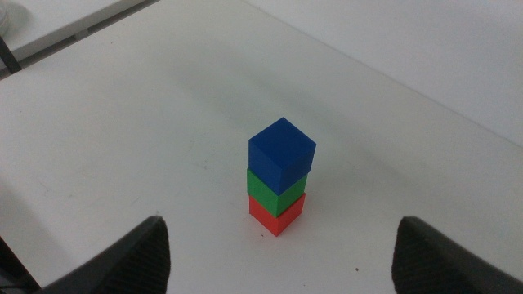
Operator: The blue cube at [282, 148] less wide than 5 inches?
Options: No | Yes
Robot: Yes
Operator: Range to the green cube at [274, 203]?
Options: 30.2 inches | 16.3 inches | 8.8 inches | 56.1 inches
Robot: 16.3 inches
Operator: How far away from the viewer does the blue cube at [282, 148] sit?
Options: 14.6 inches | 24.0 inches | 8.9 inches
Robot: 14.6 inches
